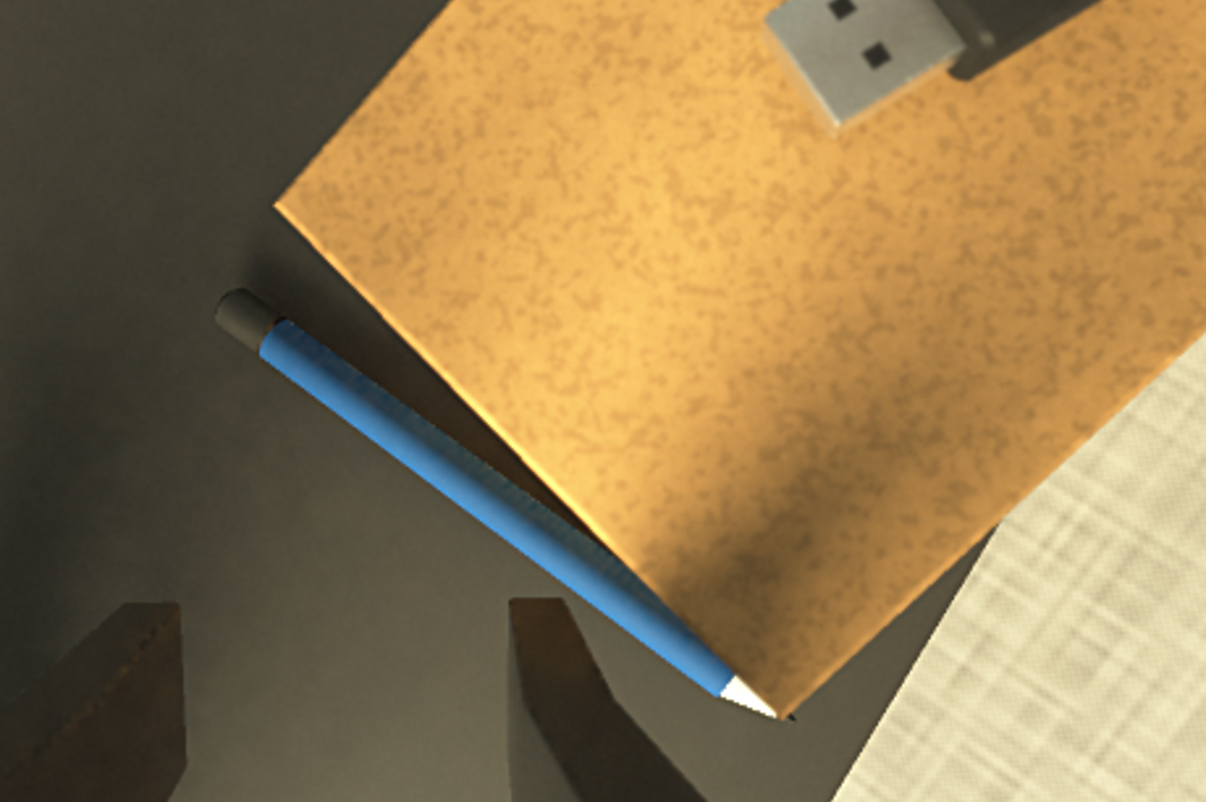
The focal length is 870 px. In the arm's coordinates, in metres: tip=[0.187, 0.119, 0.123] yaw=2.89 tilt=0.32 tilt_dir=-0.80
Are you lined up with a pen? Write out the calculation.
Pen: pixel (481, 491)
Spot straight below the gripper: (480, 582)
Offset right in the image: about 0.003 m
Offset up in the image: about 0.020 m
Image right, in the arm's axes = (cos(yaw), sin(yaw)) = (cos(2.89), sin(2.89)) = (-0.969, 0.249)
Image up, in the arm's axes = (-sin(yaw), cos(yaw)) = (-0.249, -0.969)
Move = offset right * image right + offset up * image up = 0.003 * (-0.969, 0.249) + 0.020 * (-0.249, -0.969) = (-0.008, -0.019) m
Goal = tip + move = (0.187, 0.119) + (-0.008, -0.019) = (0.179, 0.100) m
Distance to move = sqrt((-0.008)^2 + (-0.019)^2) = 0.021 m
Lined up (within 0.02 m)? 0.021 >= 0.02, so no
